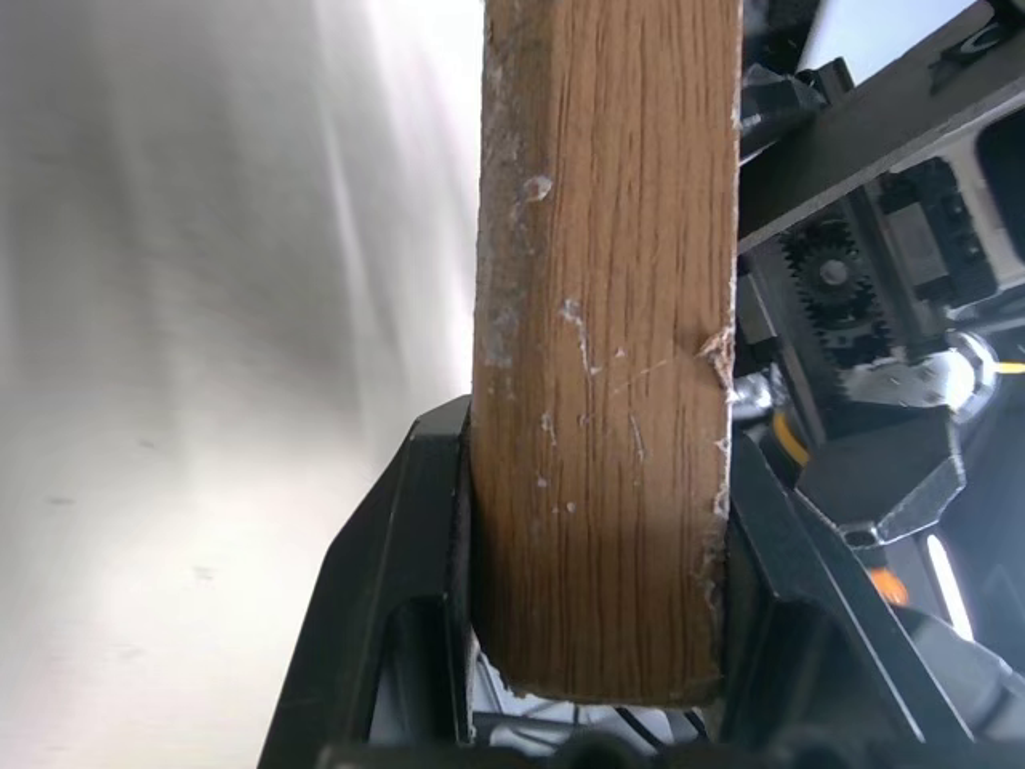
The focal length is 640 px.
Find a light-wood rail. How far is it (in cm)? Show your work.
Location: (607, 353)
Endpoints: (475, 346), (733, 355)
Size in pixels = sqrt((733 - 475)**2 + (355 - 346)**2) = 258 px
Physical size ~ 2.7 cm
Distance from the camera = focal length * physical size / size in pixels = 640 * 2.7 / 258 = 6.7 cm
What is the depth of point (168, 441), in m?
0.13
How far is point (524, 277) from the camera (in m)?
0.07
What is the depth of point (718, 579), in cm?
6.5
